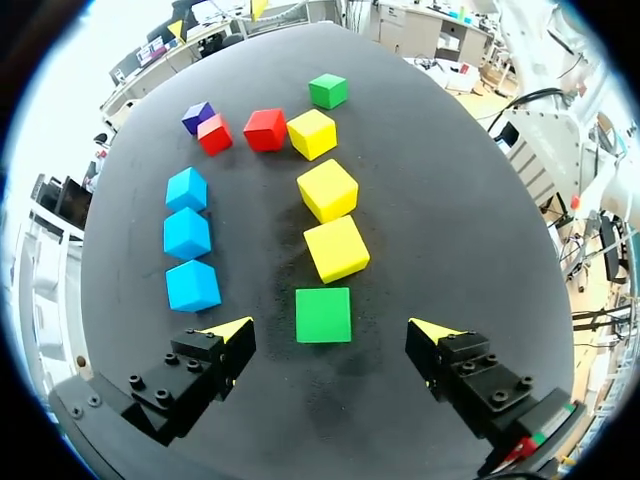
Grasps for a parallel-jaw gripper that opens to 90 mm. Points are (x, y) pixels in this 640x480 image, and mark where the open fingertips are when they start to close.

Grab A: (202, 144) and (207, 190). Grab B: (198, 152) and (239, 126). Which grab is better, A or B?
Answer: B

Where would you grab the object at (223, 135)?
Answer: [[199, 150], [239, 127]]

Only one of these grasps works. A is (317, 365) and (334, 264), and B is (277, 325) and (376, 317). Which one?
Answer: B

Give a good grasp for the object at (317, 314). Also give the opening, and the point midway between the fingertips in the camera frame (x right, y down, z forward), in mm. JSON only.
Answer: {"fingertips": [[286, 314], [366, 314]], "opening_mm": 52, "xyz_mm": [-2, 46, 131]}

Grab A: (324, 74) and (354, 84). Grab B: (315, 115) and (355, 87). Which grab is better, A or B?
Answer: B

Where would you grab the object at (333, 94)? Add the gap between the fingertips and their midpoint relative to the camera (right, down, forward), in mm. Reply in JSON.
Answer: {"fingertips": [[306, 89], [357, 104]], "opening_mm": 73, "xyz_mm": [1, -172, 199]}

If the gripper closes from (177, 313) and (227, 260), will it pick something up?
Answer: Yes

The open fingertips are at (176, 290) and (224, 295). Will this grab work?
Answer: Yes

